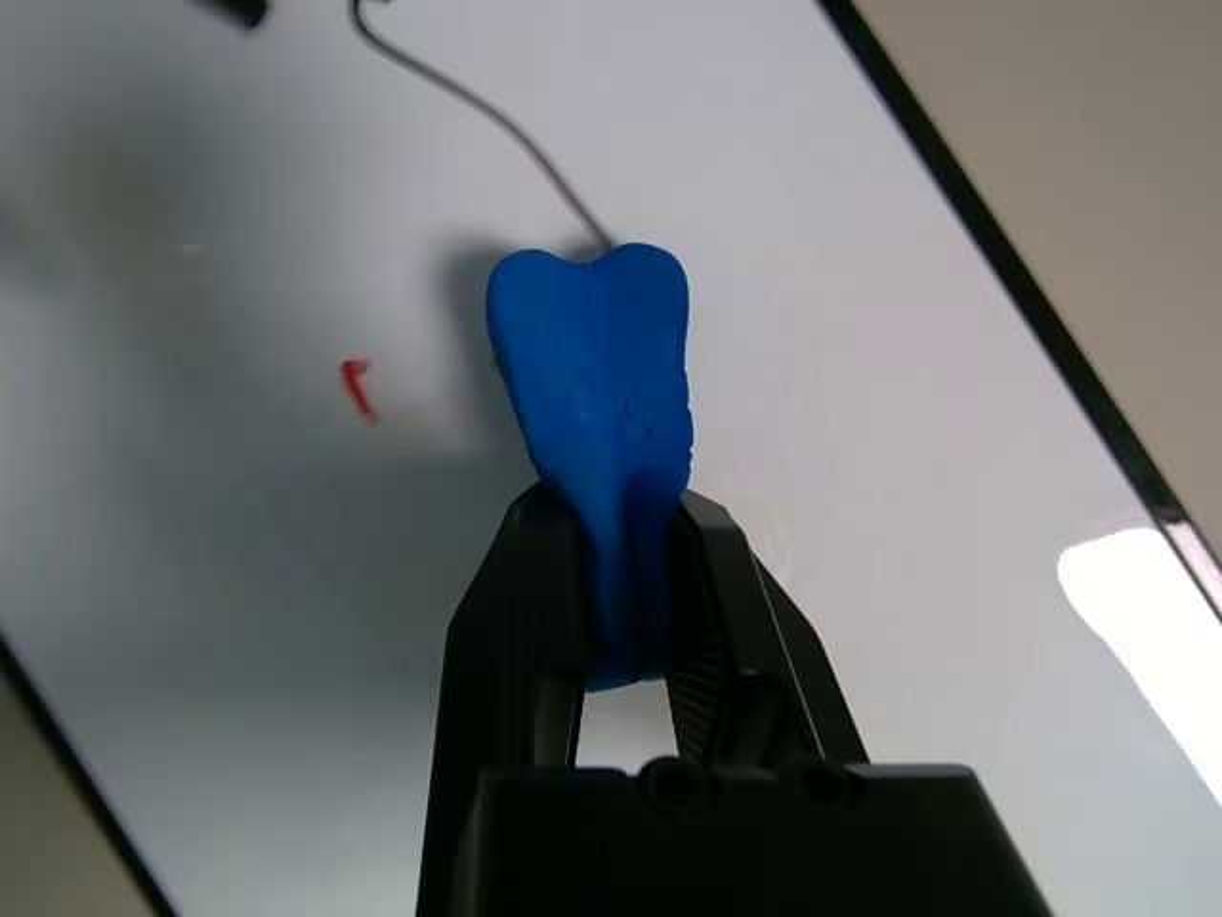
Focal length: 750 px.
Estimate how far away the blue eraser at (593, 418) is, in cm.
12.1
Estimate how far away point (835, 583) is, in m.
0.172
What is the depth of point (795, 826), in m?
0.062
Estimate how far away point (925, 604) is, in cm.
17.3
